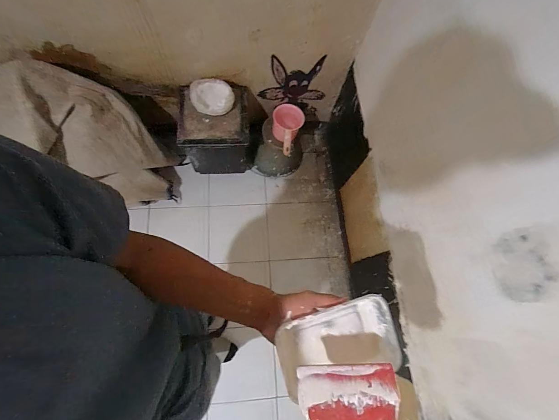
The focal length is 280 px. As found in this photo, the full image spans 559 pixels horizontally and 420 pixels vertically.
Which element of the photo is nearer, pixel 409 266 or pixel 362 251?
pixel 409 266

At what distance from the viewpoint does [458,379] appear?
26.89 inches

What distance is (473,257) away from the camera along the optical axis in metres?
0.61

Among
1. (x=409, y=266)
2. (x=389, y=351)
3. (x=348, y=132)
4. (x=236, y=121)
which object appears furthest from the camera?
(x=348, y=132)

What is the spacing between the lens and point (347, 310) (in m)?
0.45

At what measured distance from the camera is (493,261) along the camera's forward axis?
556mm

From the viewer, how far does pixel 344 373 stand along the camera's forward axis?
1.210ft

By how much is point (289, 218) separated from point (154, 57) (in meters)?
0.92

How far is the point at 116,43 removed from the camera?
3.543ft

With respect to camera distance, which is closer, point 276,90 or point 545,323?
point 545,323

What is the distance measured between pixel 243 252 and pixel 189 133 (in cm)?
63.1

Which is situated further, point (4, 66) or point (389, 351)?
point (4, 66)

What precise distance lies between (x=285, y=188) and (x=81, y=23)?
105.8 cm

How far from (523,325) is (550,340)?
5.0 centimetres

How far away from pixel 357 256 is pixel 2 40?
1.50m

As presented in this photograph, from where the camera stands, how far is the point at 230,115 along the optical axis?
114.6 centimetres

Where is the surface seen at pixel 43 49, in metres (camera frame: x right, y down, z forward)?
(-0.877, -0.596, 1.053)

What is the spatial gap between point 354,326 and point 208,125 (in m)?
0.96

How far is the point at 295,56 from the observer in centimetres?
116.1

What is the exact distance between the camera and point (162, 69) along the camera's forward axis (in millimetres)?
1182

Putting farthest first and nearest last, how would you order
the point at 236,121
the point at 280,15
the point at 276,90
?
the point at 276,90
the point at 236,121
the point at 280,15

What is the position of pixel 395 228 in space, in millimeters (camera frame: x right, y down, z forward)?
(374, 60, 919)

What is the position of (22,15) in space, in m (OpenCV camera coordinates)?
(-0.930, -0.705, 1.027)
